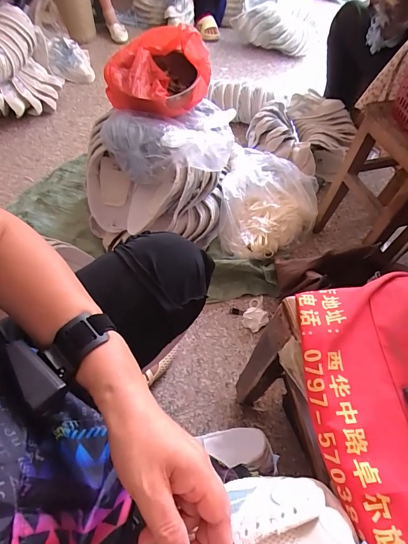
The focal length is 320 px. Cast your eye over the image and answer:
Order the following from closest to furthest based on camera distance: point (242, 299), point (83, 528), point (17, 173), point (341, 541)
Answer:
point (341, 541) < point (83, 528) < point (242, 299) < point (17, 173)

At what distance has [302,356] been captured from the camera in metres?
0.370

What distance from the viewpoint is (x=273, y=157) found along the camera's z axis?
105.2 centimetres

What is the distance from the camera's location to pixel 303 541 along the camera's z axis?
260mm

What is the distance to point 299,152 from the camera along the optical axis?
109.1 centimetres

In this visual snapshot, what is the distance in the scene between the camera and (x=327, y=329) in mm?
363

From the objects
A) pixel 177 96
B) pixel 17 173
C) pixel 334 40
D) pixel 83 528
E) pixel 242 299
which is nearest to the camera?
pixel 83 528

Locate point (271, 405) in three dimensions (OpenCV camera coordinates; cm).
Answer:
(16.0, 31.7, 77.0)

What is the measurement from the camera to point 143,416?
26.1cm

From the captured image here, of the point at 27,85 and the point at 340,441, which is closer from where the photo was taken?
the point at 340,441

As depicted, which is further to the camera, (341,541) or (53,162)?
(53,162)

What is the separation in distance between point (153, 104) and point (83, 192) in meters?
0.460

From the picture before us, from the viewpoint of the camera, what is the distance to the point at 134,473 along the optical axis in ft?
0.772

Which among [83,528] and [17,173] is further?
[17,173]

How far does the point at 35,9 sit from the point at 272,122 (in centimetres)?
96.0

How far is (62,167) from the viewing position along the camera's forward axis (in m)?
1.108

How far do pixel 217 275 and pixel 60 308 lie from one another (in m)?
0.672

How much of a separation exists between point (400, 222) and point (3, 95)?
1.301 meters

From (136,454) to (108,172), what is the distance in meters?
0.787

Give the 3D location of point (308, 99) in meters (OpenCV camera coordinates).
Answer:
(0.408, -0.674, 1.268)

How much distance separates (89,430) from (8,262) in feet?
0.650

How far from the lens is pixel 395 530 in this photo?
27.6 centimetres

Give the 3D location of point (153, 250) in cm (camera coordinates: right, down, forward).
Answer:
(-6.8, -2.9, 43.5)
